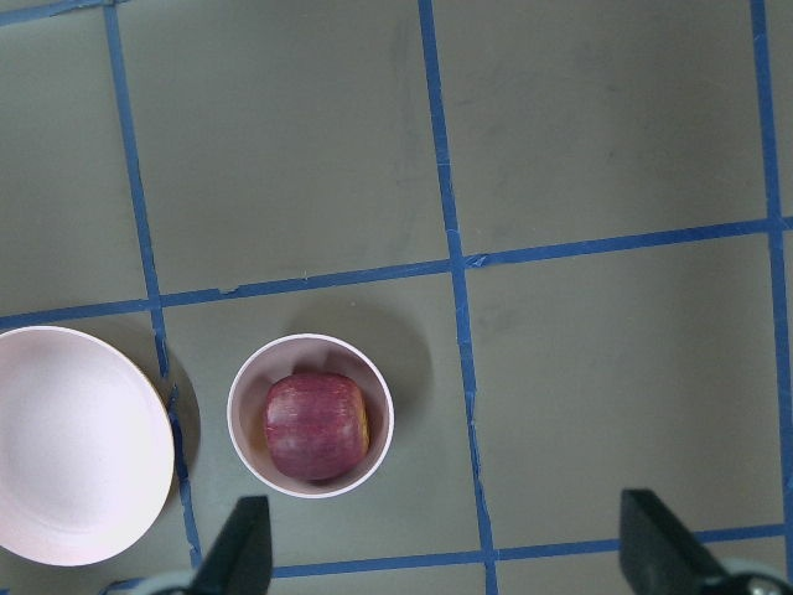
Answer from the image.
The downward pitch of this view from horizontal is 82°.
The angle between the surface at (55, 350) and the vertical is 61°.
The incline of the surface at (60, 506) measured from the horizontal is 9°.
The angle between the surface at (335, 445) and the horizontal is 17°.
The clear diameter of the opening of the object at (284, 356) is 10.6 centimetres.
